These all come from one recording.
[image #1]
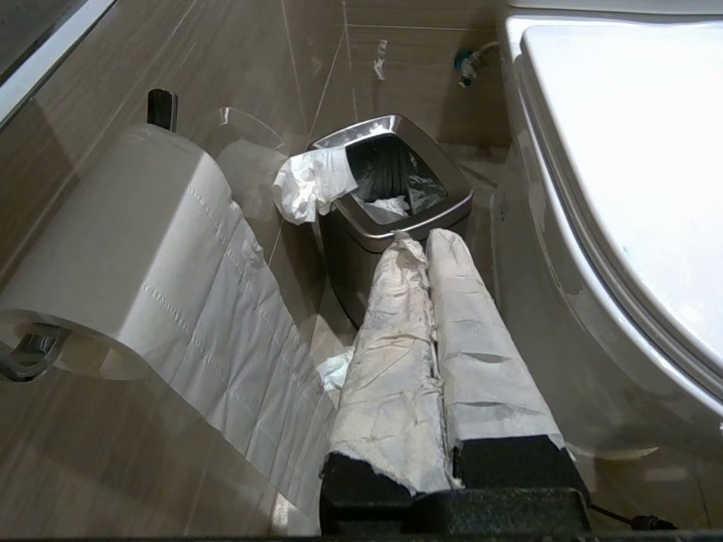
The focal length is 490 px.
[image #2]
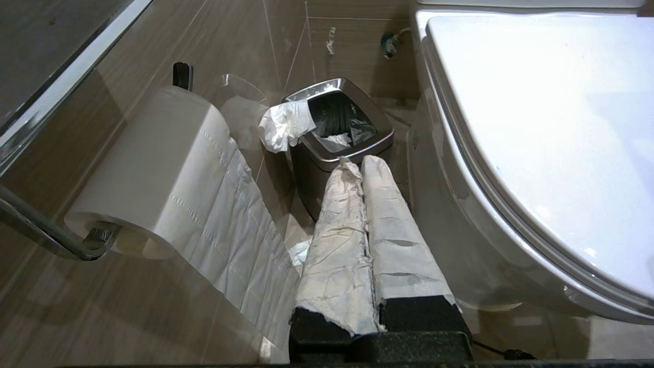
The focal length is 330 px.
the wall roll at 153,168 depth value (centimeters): 20
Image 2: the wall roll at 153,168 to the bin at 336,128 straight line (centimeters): 65
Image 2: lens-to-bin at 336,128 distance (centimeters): 82
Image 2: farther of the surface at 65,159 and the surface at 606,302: surface at 606,302
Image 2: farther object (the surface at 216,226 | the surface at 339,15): surface at 339,15
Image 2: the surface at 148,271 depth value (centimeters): 32
